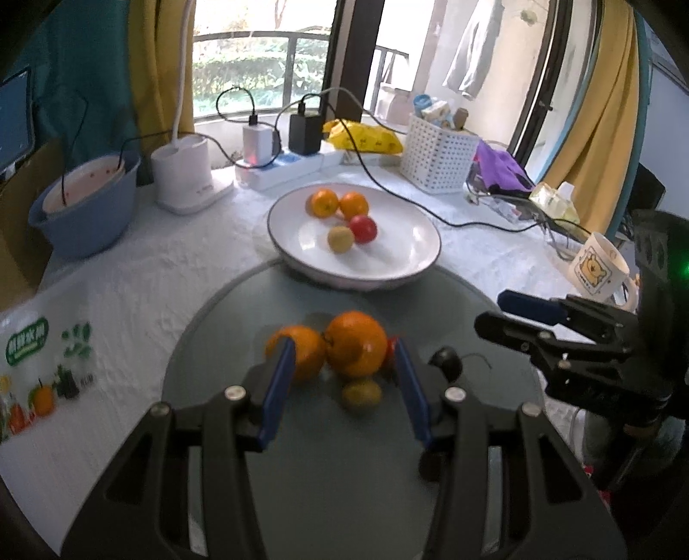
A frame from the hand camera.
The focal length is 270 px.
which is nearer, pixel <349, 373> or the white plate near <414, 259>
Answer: pixel <349, 373>
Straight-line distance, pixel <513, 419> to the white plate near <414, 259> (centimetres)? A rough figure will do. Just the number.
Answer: 21
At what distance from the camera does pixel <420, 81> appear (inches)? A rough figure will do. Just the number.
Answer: 65
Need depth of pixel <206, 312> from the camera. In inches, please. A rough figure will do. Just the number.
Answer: 8
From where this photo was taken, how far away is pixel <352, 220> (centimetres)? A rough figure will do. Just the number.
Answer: 26
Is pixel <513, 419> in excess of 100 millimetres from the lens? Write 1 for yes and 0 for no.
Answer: 0
